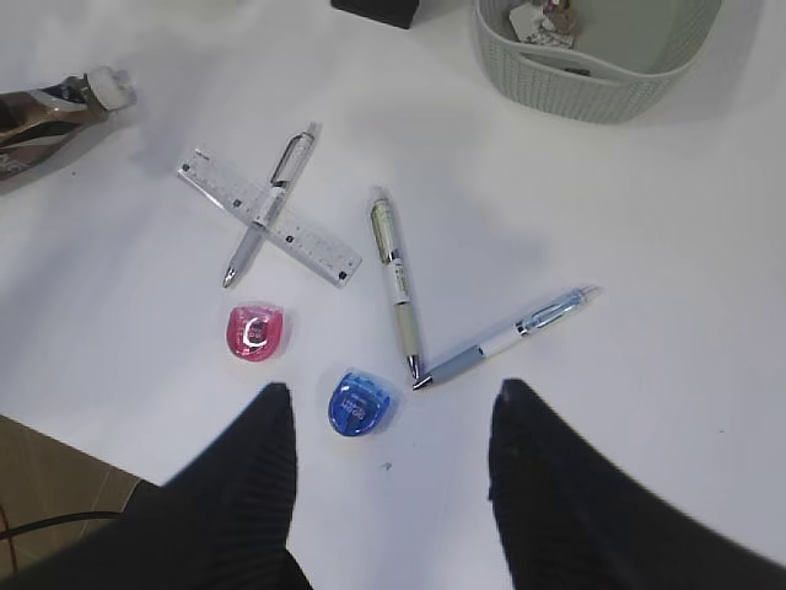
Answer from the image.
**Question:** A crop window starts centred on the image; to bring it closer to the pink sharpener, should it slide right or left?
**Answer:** left

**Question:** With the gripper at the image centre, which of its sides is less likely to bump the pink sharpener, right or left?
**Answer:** right

